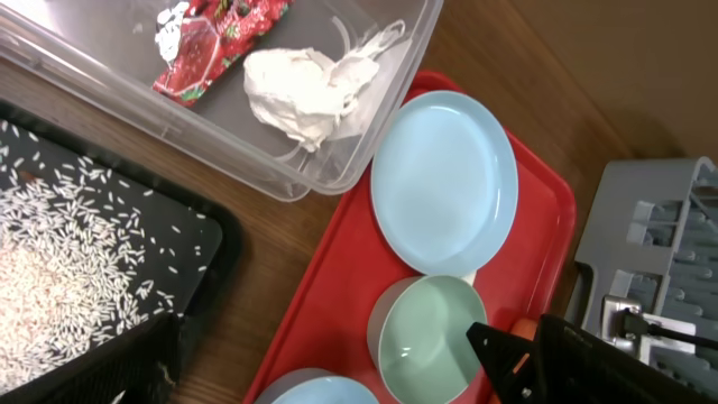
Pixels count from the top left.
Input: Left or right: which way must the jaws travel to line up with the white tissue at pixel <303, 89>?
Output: left
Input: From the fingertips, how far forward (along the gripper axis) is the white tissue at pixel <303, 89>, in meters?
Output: 0.198
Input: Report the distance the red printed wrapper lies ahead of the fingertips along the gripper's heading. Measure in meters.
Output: 0.232
